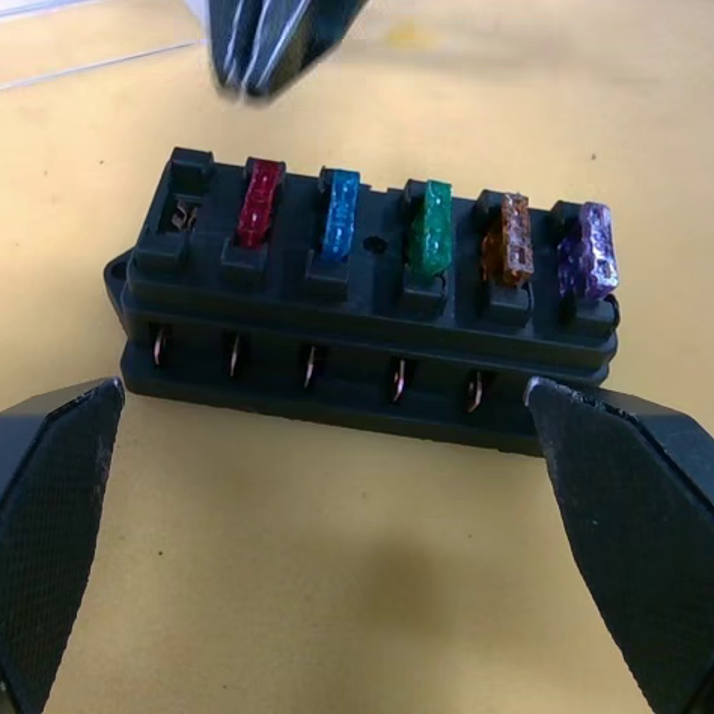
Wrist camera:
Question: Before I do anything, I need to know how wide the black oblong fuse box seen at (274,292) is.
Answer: approximately 5.1 cm

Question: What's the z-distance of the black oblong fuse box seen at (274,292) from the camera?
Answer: approximately 11.5 cm

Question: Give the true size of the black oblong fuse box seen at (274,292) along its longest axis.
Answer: approximately 10.9 cm

